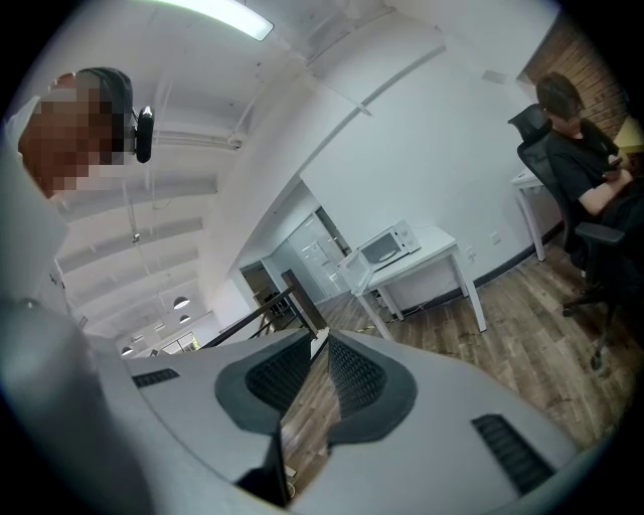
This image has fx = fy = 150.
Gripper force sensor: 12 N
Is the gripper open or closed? Slightly open
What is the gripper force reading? 12 N
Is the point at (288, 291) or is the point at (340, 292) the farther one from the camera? point at (340, 292)
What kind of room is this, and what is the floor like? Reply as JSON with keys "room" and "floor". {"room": "office-like indoor space", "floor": "wood-look planks"}
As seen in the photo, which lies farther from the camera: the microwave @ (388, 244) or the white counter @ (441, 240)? microwave
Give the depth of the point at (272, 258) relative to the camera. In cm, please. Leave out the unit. 553
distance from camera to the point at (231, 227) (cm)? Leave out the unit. 290
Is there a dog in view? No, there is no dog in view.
